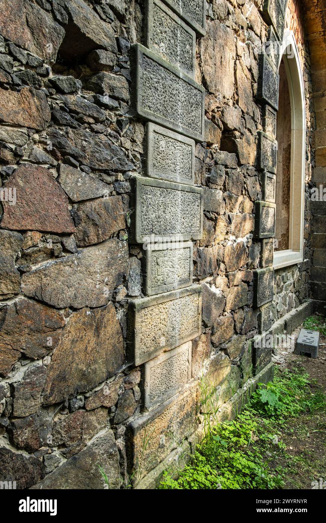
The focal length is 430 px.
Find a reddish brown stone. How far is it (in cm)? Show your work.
Pixel: (84, 353)
Edges: (48, 403), (114, 307)
Size in the image = sqrt((114 - 48)^2 + (403 - 307)^2) = 116 px
Real size: about 47.7 cm
Distance = focal length * real size / size in the image = 430 * 47.7 / 116 = 176.8 cm
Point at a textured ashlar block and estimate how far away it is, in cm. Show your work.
Pixel: (162, 429)
Edges: (131, 466), (197, 382)
Size in the image = sqrt((197 - 131)^2 + (466 - 382)^2) = 107 px
Real size: about 54.0 cm
Distance = focal length * real size / size in the image = 430 * 54.0 / 107 = 217.0 cm
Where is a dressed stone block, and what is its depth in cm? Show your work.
Pixel: (168, 95)
Edges: (135, 45), (203, 140)
Size in the image = sqrt((203 - 135)^2 + (140 - 45)^2) = 117 px
Real size: about 56.6 cm
Distance = focal length * real size / size in the image = 430 * 56.6 / 117 = 208.0 cm
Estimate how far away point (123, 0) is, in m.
1.806
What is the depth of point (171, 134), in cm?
212.3
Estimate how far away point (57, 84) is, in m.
1.584
